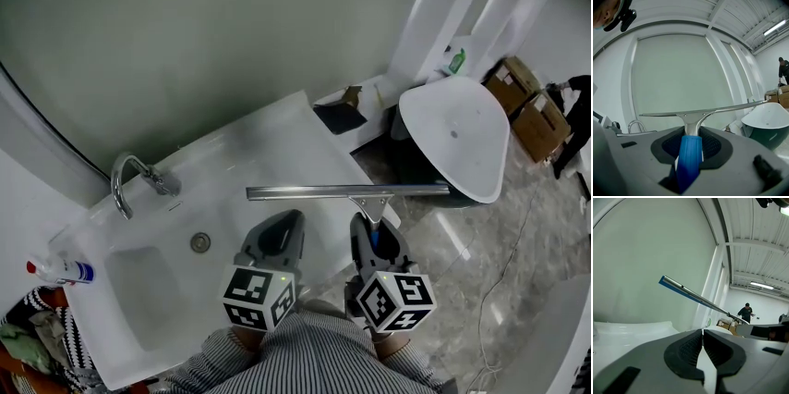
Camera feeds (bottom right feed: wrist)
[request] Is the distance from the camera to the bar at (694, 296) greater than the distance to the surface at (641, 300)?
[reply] No.
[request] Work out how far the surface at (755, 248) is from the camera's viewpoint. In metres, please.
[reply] It's 1.115 metres away.
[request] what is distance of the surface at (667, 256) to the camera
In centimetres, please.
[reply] Approximately 58.2 centimetres.
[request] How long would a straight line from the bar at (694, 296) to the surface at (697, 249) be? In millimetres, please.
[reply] That's roughly 1052 millimetres.
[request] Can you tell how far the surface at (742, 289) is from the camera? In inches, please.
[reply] Depth: 130.1 inches.
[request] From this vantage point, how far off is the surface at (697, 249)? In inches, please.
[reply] Roughly 34.4 inches from the viewpoint.
